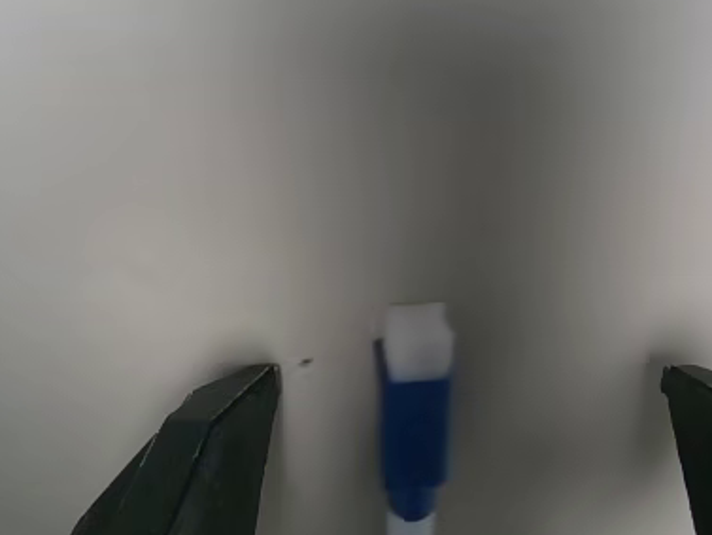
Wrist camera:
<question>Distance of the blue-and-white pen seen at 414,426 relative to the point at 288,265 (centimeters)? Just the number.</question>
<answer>3.8</answer>
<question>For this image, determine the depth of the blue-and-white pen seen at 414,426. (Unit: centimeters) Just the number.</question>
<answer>13.2</answer>
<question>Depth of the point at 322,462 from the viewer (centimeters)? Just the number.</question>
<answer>14.2</answer>
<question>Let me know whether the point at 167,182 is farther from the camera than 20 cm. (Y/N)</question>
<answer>N</answer>
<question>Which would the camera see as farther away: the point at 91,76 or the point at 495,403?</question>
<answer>point at 495,403</answer>
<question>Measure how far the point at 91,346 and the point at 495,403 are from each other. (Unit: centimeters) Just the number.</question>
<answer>7.3</answer>
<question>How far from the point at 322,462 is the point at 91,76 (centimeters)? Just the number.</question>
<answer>7.9</answer>
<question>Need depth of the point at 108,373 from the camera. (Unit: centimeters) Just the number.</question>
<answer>12.7</answer>
